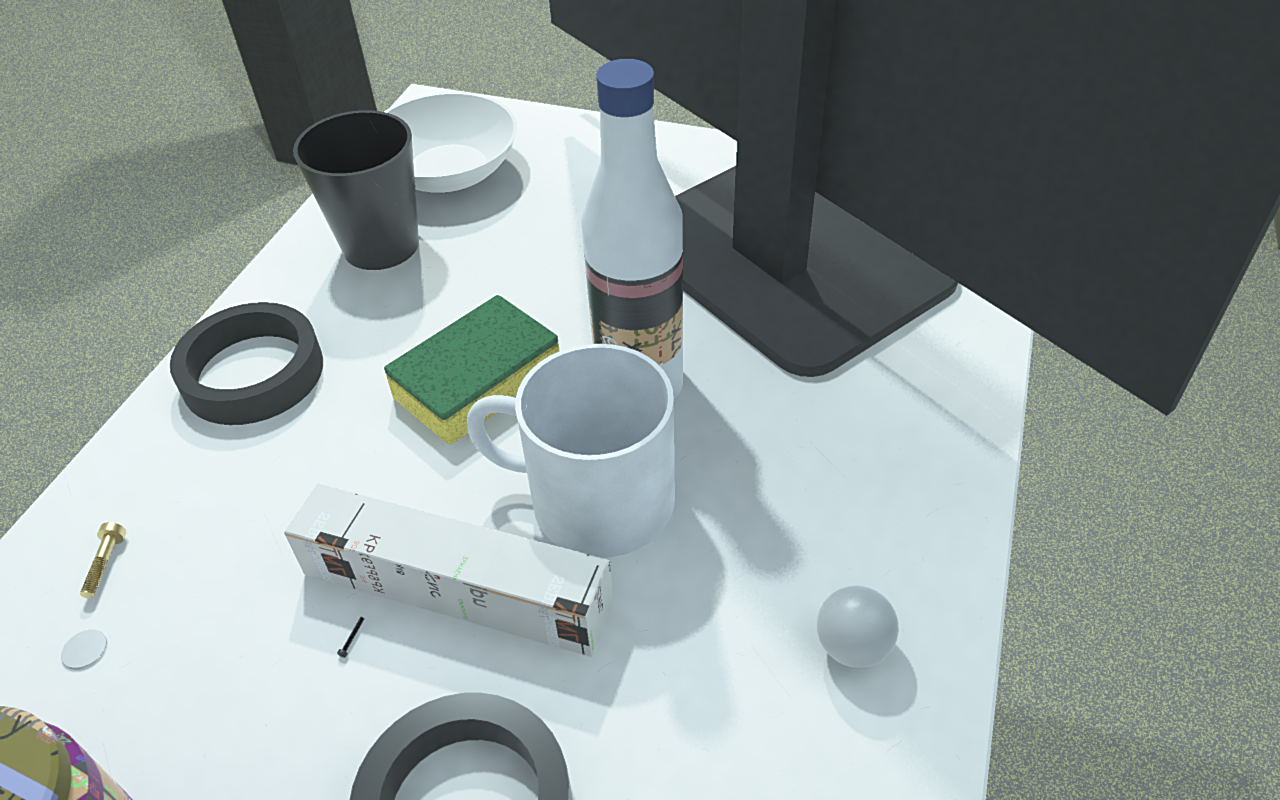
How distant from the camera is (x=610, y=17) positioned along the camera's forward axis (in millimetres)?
819

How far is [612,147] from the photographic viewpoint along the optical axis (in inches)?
21.91

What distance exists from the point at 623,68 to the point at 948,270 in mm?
247

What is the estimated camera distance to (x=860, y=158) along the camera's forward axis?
0.664 meters

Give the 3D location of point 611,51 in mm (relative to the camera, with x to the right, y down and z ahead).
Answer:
(-23, -285, 841)

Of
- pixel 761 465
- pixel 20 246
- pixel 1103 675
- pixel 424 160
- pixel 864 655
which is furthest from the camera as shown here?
pixel 20 246

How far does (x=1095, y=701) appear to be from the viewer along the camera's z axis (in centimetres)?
123.3

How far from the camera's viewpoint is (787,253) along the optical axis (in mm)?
737

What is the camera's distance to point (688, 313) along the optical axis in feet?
2.467

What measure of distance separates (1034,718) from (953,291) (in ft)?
2.287

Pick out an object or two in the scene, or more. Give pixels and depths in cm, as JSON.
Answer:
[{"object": "box", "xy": [454, 568], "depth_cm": 55.4}, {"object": "bowl", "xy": [456, 138], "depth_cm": 90.7}]

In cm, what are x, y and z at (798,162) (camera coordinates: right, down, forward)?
(10.5, -15.8, 68.3)

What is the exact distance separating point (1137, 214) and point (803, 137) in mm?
223

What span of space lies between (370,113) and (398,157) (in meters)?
0.068

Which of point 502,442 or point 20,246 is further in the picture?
point 20,246

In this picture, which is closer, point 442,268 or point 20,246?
point 442,268

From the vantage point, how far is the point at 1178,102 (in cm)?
47.5

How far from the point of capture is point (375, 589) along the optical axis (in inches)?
23.22
